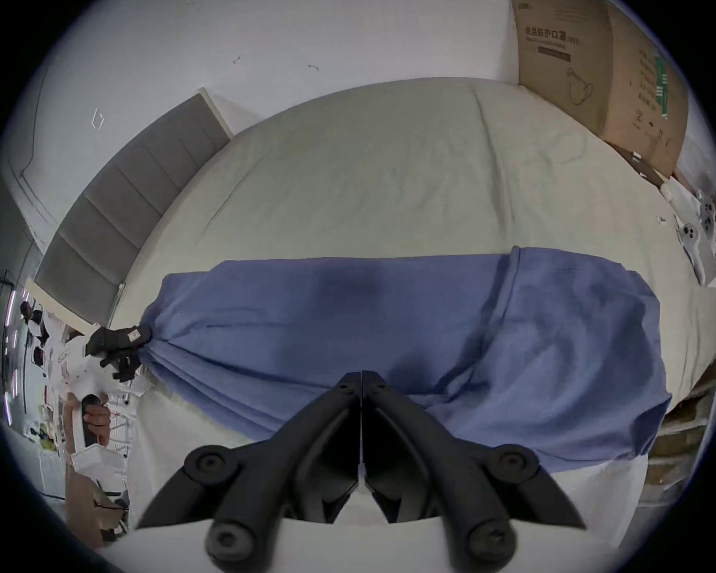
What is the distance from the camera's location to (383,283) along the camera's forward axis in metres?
0.180

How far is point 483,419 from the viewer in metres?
0.108

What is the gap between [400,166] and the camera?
0.863 ft

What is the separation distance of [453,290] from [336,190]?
199 mm

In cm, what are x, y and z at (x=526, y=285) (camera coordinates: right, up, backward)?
(13.7, 0.1, -14.2)

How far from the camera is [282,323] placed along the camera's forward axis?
0.184 meters

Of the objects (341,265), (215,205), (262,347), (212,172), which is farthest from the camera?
(212,172)

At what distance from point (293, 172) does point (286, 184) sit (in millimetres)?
37

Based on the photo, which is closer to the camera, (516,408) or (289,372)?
(516,408)

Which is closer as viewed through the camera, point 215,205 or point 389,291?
point 389,291

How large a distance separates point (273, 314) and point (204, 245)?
238 mm

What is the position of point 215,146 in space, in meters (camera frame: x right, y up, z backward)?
(-0.723, 0.707, -0.792)

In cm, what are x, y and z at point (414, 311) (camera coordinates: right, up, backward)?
(4.3, -1.9, -16.1)

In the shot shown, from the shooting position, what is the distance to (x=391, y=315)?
16.4cm

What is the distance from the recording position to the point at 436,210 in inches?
8.16

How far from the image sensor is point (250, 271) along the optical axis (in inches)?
9.09

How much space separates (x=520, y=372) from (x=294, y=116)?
92.1 cm

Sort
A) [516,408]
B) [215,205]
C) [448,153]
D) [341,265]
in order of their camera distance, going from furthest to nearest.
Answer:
1. [215,205]
2. [448,153]
3. [341,265]
4. [516,408]

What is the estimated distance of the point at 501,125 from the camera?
0.277m

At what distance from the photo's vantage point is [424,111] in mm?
360

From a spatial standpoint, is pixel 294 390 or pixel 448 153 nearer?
pixel 294 390

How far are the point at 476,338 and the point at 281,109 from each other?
4.050 feet

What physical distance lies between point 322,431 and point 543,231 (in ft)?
0.801
